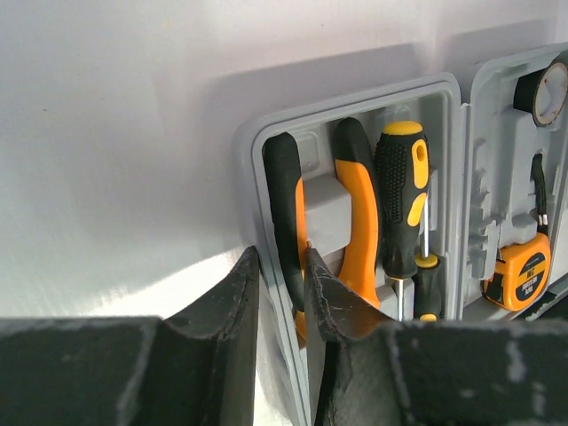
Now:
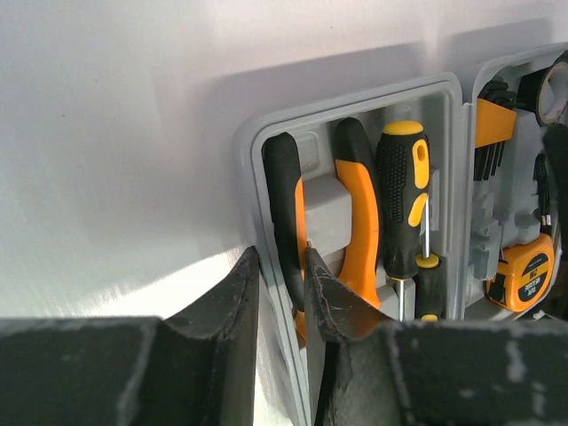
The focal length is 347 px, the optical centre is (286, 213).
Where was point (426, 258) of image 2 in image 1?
[425, 258]
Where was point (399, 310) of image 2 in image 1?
[399, 309]
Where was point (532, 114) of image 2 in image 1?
[530, 115]
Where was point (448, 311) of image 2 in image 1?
[447, 310]
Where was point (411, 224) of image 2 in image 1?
[410, 223]
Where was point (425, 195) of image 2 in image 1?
[424, 195]
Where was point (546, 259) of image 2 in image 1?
[543, 258]
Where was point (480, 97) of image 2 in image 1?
[478, 97]
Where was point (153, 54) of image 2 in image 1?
[153, 54]
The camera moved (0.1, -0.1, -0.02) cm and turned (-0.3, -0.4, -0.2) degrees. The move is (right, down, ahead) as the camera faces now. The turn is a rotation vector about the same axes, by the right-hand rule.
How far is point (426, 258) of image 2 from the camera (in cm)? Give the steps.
Match in image 1: (425, 258)
Lens distortion: small
Corrected for the turn = (425, 258) rotated by (0.3, 0.4, 0.2) degrees = (428, 257)
Parallax in x = 428 - 426 = 2 px, too small to triangulate
Depth ~ 20.3 cm
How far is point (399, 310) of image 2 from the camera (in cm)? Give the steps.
Match in image 1: (399, 309)
Lens distortion: small
Corrected for the turn = (399, 309) rotated by (0.3, 0.4, 0.2) degrees = (401, 308)
Parallax in x = 401 - 399 = 2 px, too small to triangulate
Depth ~ 20.9 cm
